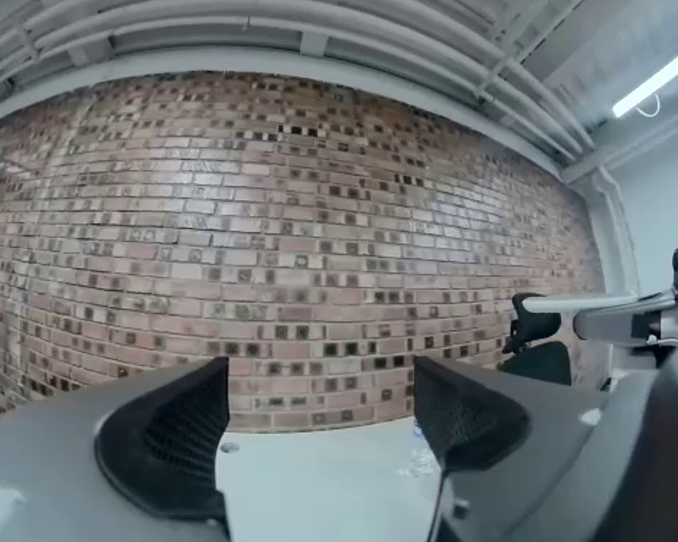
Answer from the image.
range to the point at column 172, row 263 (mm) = 600
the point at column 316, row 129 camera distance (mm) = 853
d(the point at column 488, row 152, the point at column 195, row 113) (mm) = 1749
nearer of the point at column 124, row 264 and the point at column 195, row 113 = point at column 124, row 264
